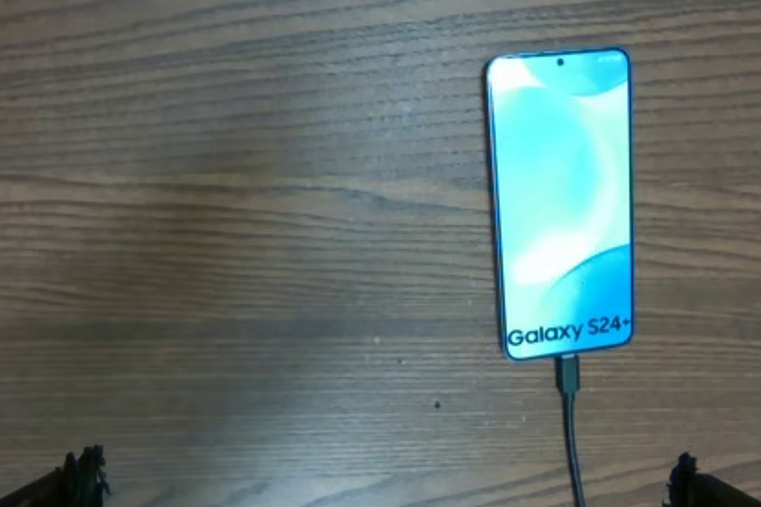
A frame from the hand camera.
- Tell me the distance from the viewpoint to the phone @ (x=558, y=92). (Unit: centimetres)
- Somewhere near 29.6 centimetres.
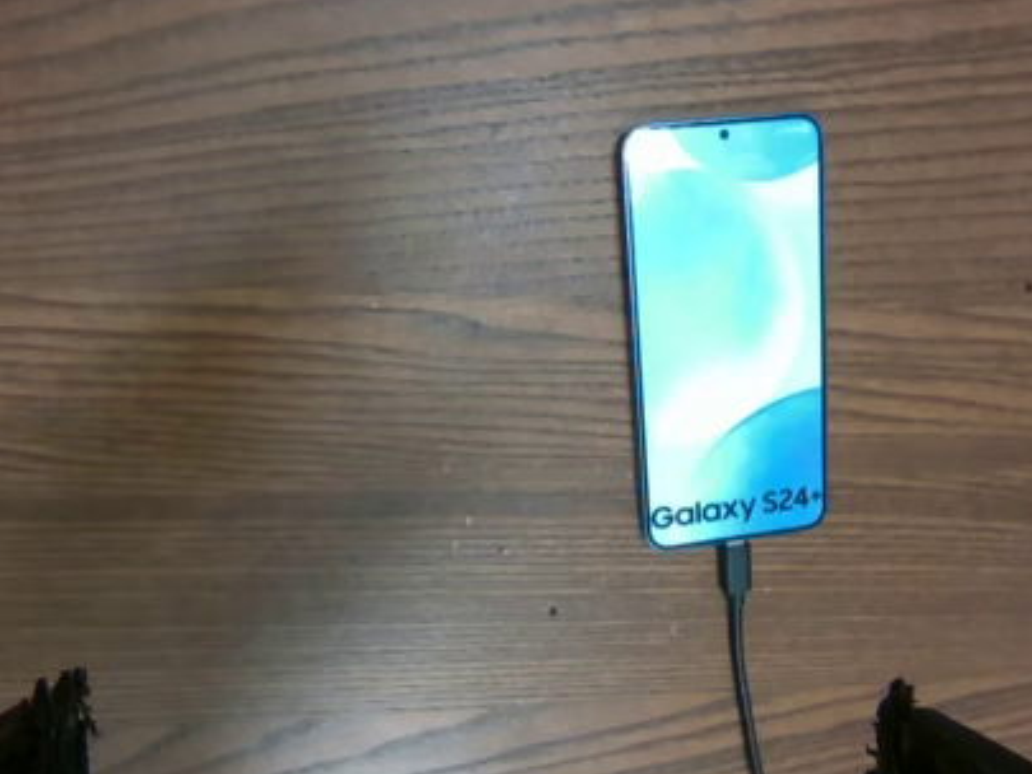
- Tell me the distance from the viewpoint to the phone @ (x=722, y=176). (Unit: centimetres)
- Somewhere near 29.6 centimetres.
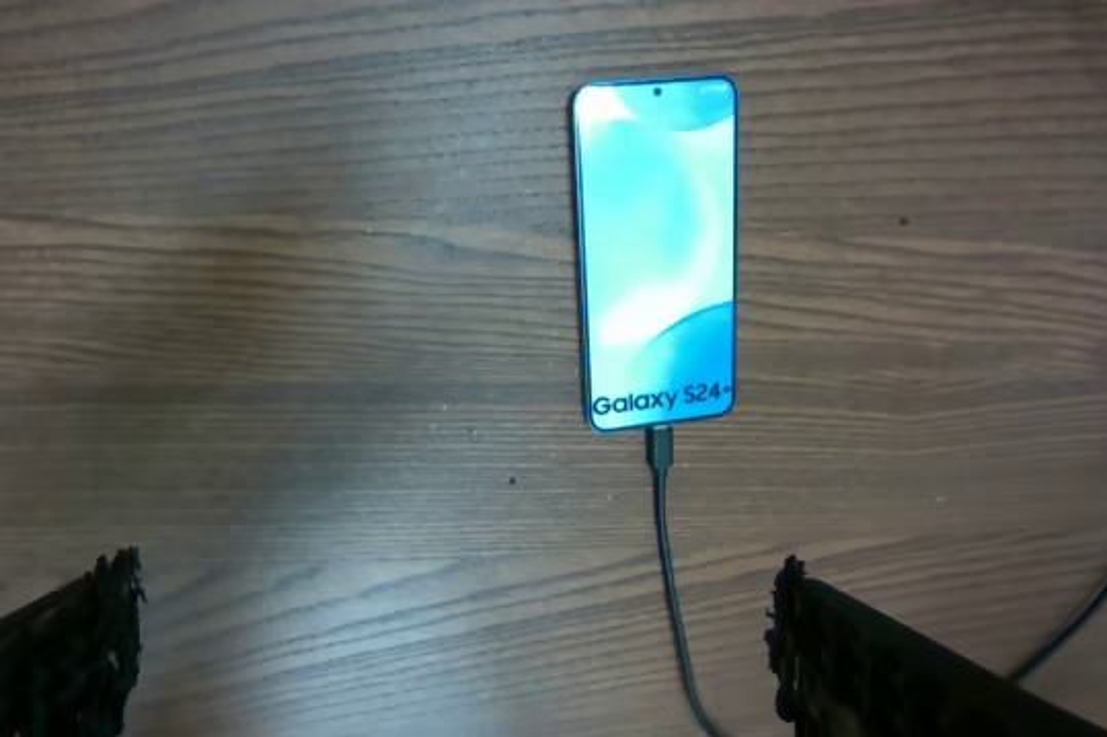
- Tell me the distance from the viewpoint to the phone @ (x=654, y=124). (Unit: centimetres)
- Somewhere near 29.0 centimetres.
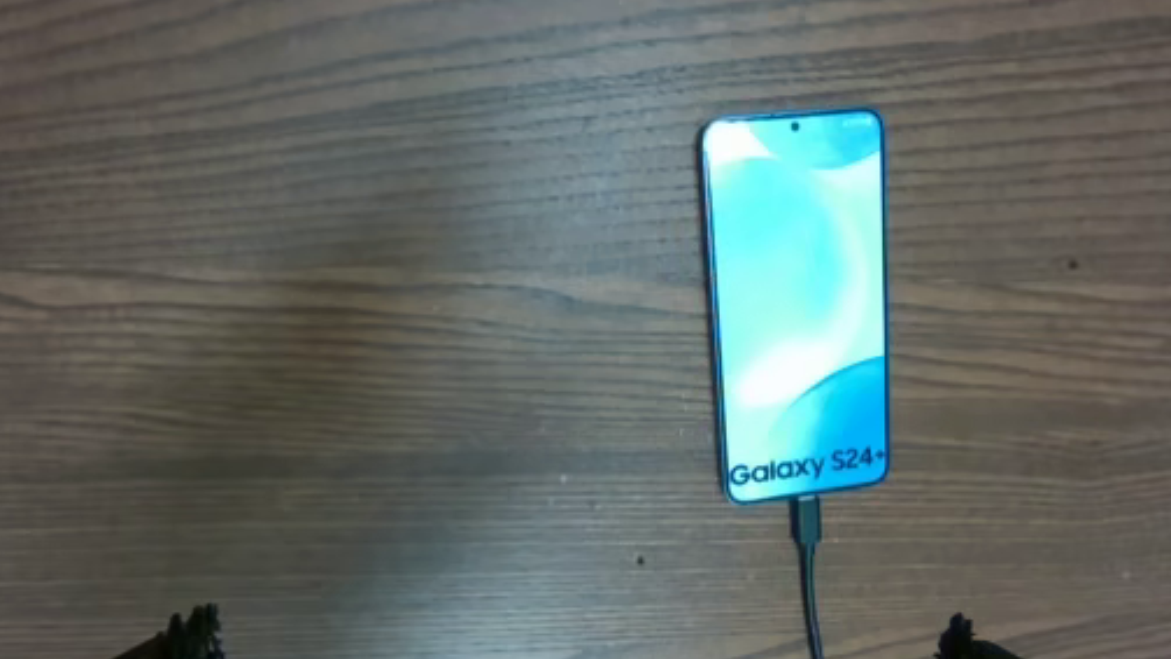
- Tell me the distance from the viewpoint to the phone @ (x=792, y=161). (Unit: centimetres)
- Somewhere near 29.7 centimetres.
